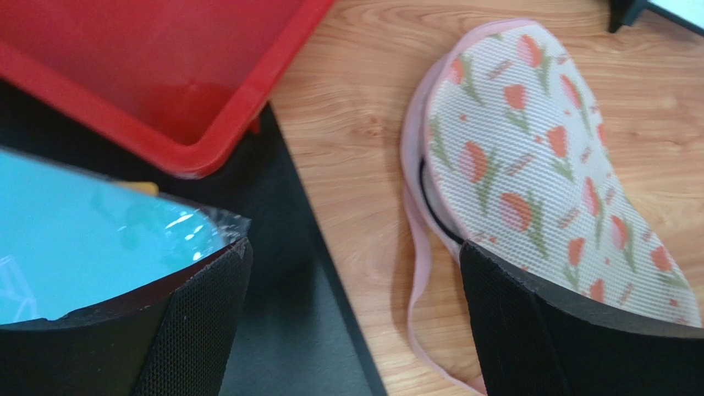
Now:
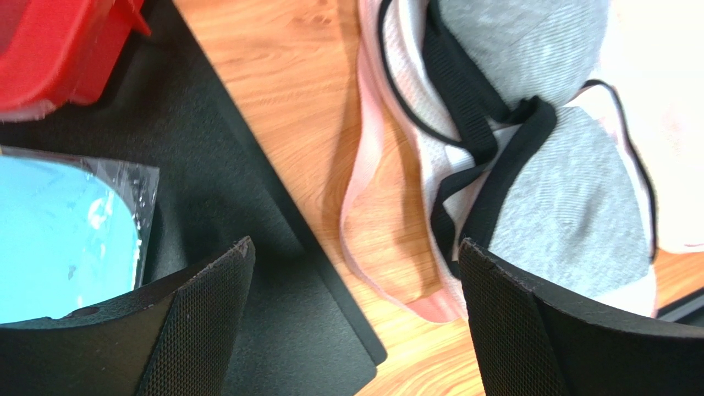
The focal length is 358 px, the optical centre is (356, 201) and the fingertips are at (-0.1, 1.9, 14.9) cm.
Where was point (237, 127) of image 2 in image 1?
[300, 200]
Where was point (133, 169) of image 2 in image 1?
[234, 217]
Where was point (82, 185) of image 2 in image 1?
[198, 223]
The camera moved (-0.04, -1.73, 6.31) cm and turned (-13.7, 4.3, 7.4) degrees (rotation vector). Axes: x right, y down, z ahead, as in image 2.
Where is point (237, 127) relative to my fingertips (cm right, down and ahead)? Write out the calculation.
Match in image 1: (300, 200)
Lens distortion: small
Without the rotation = (300, 200) rotated by (13.7, -4.3, -7.4) degrees = (265, 122)
Shift in x = 265 - 237 = 28 px
Pixels from centre = 265 - 356 = -91 px
Depth = (focal length * move right - pixels from centre * move ahead) / shift = (358 * (-0.04) - (-91) * 6.31) / 28 = (-14.32 - (-574.21)) / 28 = 559.89 / 28 = 20.0 cm
Right of the camera = (x - centre x) * depth / focal length = (237 - 356) * 20.0 / 358 = -6.6 cm
Down from the camera = (y - centre y) * depth / focal length = (127 - 201) * 20.0 / 358 = -4.1 cm
From the fingertips = (right, down, depth) - fingertips = (-6.6, -4.1, 20.0) - (-0.1, 1.9, 14.9) = (-6.5, -6.0, 5.1) cm
Between the fingers? no
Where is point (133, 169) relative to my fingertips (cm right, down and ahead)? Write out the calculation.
Match in image 1: (234, 217)
Lens distortion: small
Without the rotation = (234, 217) rotated by (13.7, -4.3, -7.4) degrees = (199, 148)
Shift in x = 199 - 133 = 66 px
Pixels from centre = 199 - 356 = -157 px
Depth = (focal length * move right - pixels from centre * move ahead) / shift = (358 * (-0.04) - (-157) * 6.31) / 66 = (-14.32 - (-990.67)) / 66 = 976.35 / 66 = 14.8 cm
Right of the camera = (x - centre x) * depth / focal length = (133 - 356) * 14.8 / 358 = -9.2 cm
Down from the camera = (y - centre y) * depth / focal length = (169 - 201) * 14.8 / 358 = -1.3 cm
From the fingertips = (right, down, depth) - fingertips = (-9.2, -1.3, 14.8) - (-0.1, 1.9, 14.9) = (-9.1, -3.2, -0.1) cm
Between the fingers? no
